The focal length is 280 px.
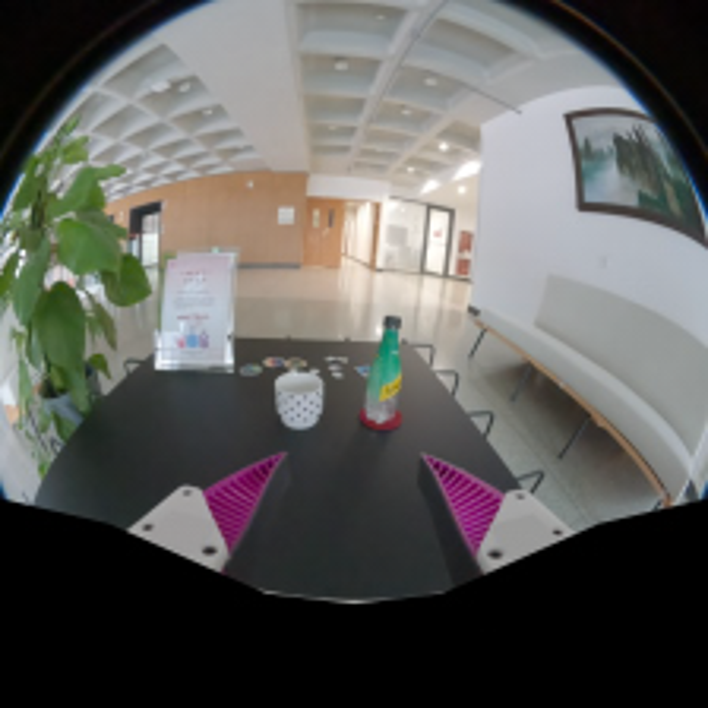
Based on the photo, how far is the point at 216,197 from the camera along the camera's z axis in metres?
5.841

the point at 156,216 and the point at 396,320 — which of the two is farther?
the point at 156,216

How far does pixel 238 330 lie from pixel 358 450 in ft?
7.208

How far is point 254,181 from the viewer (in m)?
5.873

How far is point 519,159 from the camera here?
2046 millimetres

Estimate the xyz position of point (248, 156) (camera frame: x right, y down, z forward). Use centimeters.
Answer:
(-246.4, -456.5, 482.1)

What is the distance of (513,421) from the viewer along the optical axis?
1.188 metres

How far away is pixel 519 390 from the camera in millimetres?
1415

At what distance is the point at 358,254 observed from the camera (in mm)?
6860

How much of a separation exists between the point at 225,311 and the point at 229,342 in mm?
83

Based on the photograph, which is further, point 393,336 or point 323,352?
point 323,352

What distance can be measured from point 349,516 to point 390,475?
10.6cm

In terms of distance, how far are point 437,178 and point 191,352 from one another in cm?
695.5

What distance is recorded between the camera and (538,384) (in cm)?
166.8

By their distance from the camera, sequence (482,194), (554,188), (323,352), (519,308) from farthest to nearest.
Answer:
(482,194)
(519,308)
(554,188)
(323,352)

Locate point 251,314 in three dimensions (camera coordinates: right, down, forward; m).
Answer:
(-1.119, -0.421, 2.848)

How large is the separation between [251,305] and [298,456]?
3.101m

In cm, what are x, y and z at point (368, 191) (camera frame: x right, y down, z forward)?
(36.2, -420.3, 630.2)

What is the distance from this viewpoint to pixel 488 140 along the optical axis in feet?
8.364

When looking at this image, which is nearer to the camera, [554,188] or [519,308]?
[554,188]

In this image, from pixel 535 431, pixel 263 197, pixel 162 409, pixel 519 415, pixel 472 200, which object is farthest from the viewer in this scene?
pixel 263 197

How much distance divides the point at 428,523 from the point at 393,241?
6918mm

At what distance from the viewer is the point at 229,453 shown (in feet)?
1.342
